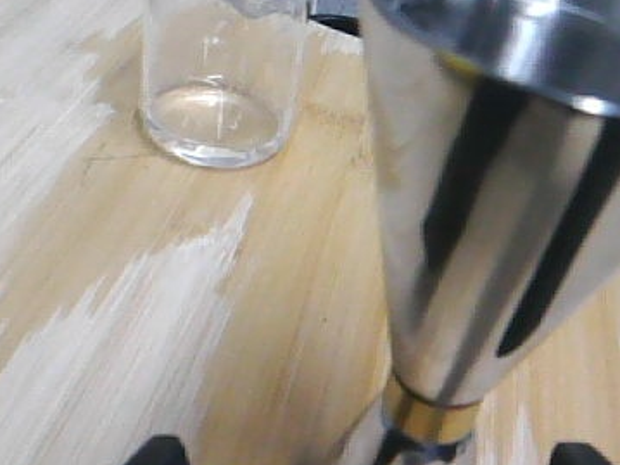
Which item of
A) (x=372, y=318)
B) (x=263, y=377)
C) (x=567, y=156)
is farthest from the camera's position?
(x=372, y=318)

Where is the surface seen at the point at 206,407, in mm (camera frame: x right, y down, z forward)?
(-22, 37, 183)

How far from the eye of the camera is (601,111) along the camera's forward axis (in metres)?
0.07

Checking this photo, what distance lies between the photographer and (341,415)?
18.8 centimetres

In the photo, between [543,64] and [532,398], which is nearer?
[543,64]

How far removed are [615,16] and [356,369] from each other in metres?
0.11

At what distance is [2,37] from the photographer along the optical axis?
0.29 meters

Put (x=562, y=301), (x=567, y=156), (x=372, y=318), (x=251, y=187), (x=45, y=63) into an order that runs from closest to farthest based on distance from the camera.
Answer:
(x=567, y=156) < (x=562, y=301) < (x=372, y=318) < (x=251, y=187) < (x=45, y=63)

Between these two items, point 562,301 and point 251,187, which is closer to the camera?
point 562,301

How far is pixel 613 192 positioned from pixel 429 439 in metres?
0.06

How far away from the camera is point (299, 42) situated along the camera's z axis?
0.26 m

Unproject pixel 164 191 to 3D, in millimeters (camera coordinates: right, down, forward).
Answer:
(-40, -11, 241)

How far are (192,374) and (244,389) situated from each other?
1.2cm

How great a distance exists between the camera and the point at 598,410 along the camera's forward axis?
202 mm

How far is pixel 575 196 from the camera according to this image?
7.9cm

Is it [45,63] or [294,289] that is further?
[45,63]

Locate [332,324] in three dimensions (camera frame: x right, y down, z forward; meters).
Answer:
(0.006, 0.023, 0.210)

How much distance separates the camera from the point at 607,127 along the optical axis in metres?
0.07

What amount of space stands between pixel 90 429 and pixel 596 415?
0.381ft

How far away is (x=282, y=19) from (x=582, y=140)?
0.18m

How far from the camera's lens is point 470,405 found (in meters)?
0.12

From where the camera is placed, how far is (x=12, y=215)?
0.724 feet

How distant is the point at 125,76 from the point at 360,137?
7.9cm
